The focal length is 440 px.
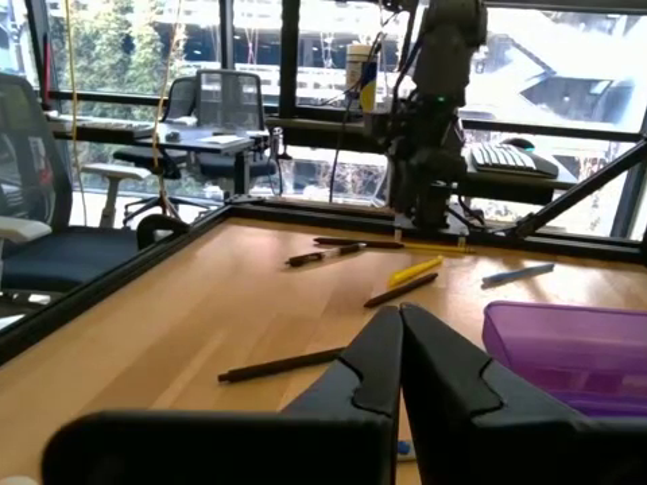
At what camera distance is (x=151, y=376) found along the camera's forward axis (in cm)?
38.5

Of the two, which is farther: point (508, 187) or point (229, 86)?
point (229, 86)

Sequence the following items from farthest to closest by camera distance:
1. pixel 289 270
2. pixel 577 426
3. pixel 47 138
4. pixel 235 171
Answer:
pixel 235 171 > pixel 47 138 > pixel 289 270 > pixel 577 426

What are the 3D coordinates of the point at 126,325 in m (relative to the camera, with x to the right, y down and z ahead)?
(-0.205, 0.086, 0.461)

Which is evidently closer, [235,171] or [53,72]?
[235,171]

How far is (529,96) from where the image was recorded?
10.818ft

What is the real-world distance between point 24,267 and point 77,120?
114.0 cm

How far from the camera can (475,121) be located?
133.93 inches

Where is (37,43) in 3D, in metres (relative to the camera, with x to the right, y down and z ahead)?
(-2.164, -1.504, 3.397)

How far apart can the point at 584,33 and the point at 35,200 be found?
3602mm

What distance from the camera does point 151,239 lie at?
2.263ft

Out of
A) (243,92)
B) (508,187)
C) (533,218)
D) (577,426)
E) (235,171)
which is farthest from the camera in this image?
(243,92)

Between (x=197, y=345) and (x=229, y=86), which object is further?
(x=229, y=86)

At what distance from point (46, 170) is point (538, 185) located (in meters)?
1.706

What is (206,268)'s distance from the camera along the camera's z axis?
2.000 ft

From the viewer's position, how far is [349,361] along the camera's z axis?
0.239 ft

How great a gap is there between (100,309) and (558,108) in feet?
12.010

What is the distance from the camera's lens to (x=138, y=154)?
220.5cm

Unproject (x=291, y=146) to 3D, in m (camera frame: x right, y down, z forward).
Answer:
(-0.083, -0.257, 1.177)

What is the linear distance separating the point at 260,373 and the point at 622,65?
3862 millimetres

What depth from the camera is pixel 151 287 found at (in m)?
0.548

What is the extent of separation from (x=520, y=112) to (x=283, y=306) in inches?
134.80

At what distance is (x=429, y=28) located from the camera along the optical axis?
535 millimetres
